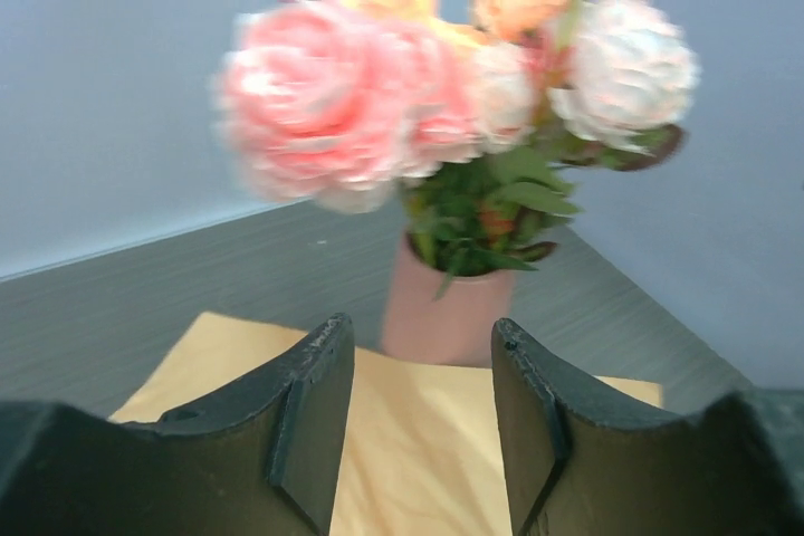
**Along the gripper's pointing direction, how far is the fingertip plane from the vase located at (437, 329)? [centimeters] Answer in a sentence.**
The remaining forward travel before the fingers are even with the vase located at (437, 329) is 11.3 cm.

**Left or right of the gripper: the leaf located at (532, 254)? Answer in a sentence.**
Compared with the jaws, the leaf located at (532, 254) is off to the right.

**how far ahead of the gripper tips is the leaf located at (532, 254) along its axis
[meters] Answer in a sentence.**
In the gripper's forward direction, the gap from the tips to the leaf located at (532, 254) measures 0.132 m.

